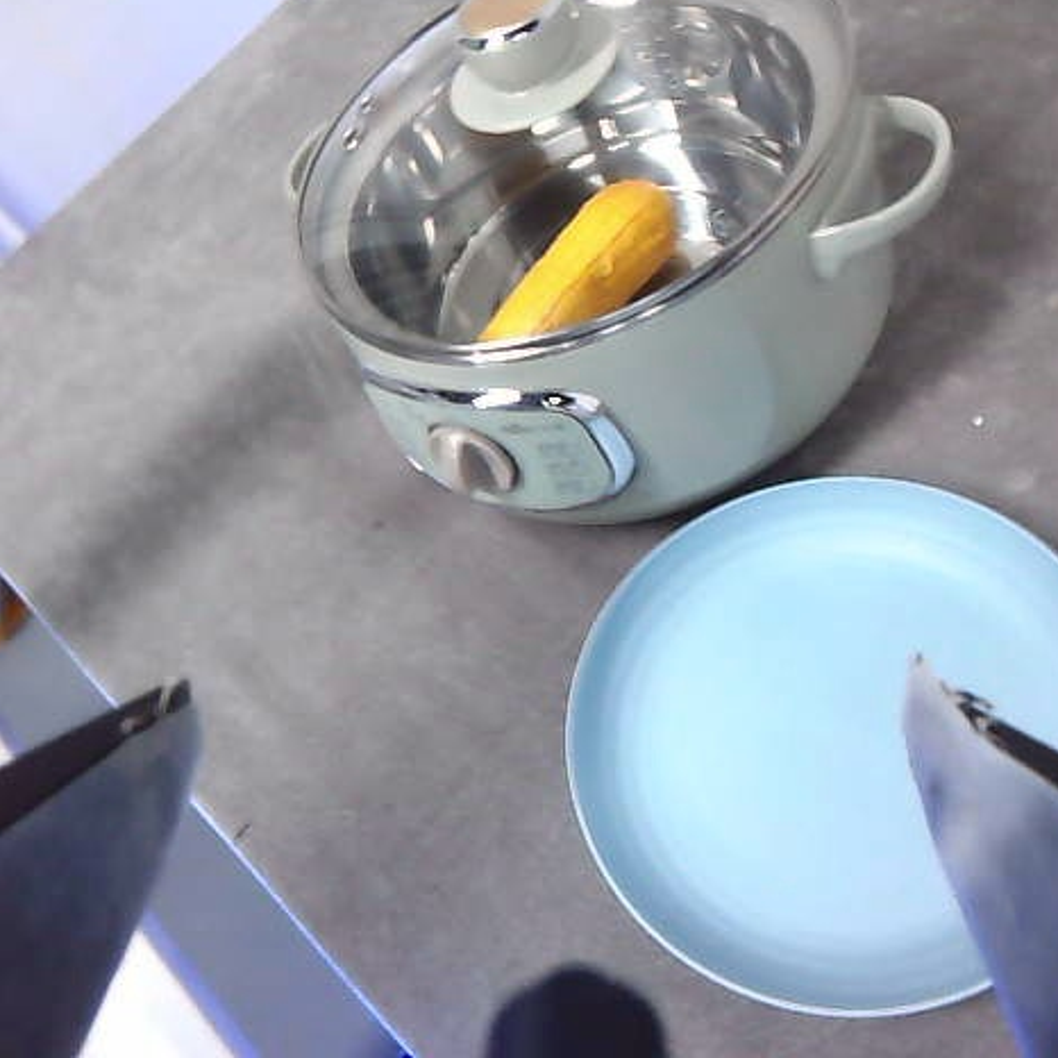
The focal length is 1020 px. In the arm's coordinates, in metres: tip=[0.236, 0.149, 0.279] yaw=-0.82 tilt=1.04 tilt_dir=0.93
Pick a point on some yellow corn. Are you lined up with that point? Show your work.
Yellow corn: at (616, 241)
Where the gripper would land if lowered vertically: (789, 1054)
Offset right in the image ~ -0.026 m
Offset up in the image ~ 0.310 m
Image right, in the arm's axes = (cos(yaw), sin(yaw)) = (cos(-0.82), sin(-0.82)) = (0.682, -0.731)
Image up, in the arm's axes = (-sin(yaw), cos(yaw)) = (0.731, 0.682)
Move = offset right * image right + offset up * image up = -0.026 * (0.682, -0.731) + 0.310 * (0.731, 0.682) = (0.209, 0.230) m
Goal = tip + move = (0.236, 0.149) + (0.209, 0.230) = (0.445, 0.379) m
Length of the move = sqrt(0.209**2 + 0.230**2) = 0.311 m
Lined up (within 0.02 m)? 0.311 >= 0.02, so no
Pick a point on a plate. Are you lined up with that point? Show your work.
Plate: at (748, 802)
Where the gripper would land if lowered vertically: (789, 1054)
Offset right in the image ~ -0.003 m
Offset up in the image ~ 0.082 m
Image right, in the arm's axes = (cos(yaw), sin(yaw)) = (cos(-0.82), sin(-0.82)) = (0.682, -0.731)
Image up, in the arm's axes = (-sin(yaw), cos(yaw)) = (0.731, 0.682)
Move = offset right * image right + offset up * image up = -0.003 * (0.682, -0.731) + 0.082 * (0.731, 0.682) = (0.058, 0.058) m
Goal = tip + move = (0.236, 0.149) + (0.058, 0.058) = (0.294, 0.207) m
Length of the move = sqrt(0.058**2 + 0.058**2) = 0.082 m
Lined up (within 0.02 m)? 0.082 >= 0.02, so no
